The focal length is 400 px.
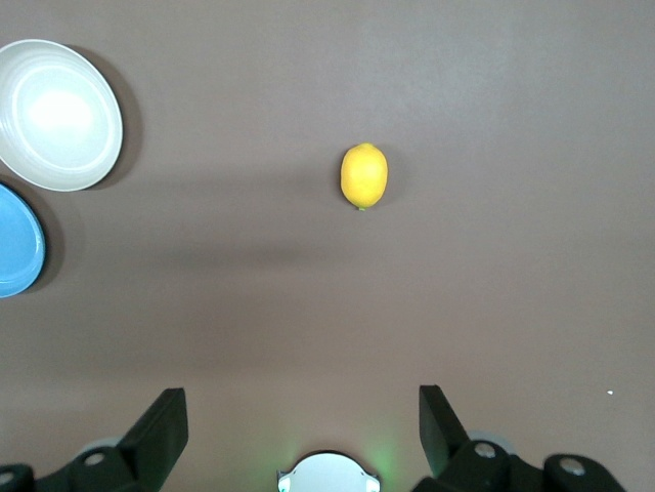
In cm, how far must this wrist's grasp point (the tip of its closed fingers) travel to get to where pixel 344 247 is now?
43.9

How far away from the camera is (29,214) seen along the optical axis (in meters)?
0.582

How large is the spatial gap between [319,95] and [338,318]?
33.2cm

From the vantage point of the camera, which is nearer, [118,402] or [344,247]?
[344,247]

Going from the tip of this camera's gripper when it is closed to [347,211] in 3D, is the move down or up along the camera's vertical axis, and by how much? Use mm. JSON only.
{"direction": "up", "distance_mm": 113}

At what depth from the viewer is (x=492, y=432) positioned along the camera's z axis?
0.676m

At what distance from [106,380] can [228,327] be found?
0.817ft

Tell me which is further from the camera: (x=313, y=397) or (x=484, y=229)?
(x=313, y=397)

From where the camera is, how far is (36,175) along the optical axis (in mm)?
569

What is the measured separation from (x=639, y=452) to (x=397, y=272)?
20.98 inches

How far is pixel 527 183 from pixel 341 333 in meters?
0.356

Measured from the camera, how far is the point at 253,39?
0.522m

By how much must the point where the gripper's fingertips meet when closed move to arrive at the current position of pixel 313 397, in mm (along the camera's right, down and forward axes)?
(-17, 194, 507)

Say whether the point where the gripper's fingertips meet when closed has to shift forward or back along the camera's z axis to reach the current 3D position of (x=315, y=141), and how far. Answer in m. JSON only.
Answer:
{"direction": "forward", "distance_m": 0.393}

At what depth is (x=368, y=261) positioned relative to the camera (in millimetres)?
602

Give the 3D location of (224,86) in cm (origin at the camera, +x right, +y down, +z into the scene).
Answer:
(-14.4, -22.1, 54.1)

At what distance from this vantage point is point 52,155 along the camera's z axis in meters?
0.567

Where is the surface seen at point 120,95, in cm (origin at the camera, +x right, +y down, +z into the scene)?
(-29.3, -21.2, 54.9)

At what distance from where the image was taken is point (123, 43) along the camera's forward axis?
531 mm

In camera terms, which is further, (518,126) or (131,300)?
(131,300)

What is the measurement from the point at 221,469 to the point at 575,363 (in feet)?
2.114

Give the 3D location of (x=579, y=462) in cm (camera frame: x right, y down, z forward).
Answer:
(6.0, 5.2, 9.5)

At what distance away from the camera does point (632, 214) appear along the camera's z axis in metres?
0.563

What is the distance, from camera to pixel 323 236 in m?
0.594

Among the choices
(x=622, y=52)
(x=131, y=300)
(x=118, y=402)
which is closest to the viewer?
(x=622, y=52)

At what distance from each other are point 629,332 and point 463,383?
0.882ft

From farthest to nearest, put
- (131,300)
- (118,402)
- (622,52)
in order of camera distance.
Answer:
(118,402) → (131,300) → (622,52)
